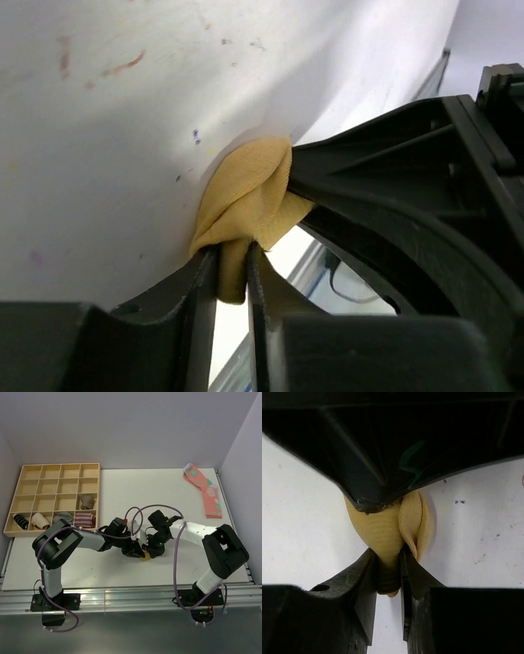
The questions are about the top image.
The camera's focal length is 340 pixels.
1. How much left-right adjustment before the fingers are lined up with the bunched socks seen at <244, 198>? [centimetres]
right 0.5 centimetres
2. How far is the bunched socks seen at <244, 198> from me, looking through this camera? [centimetres]
13.2 centimetres
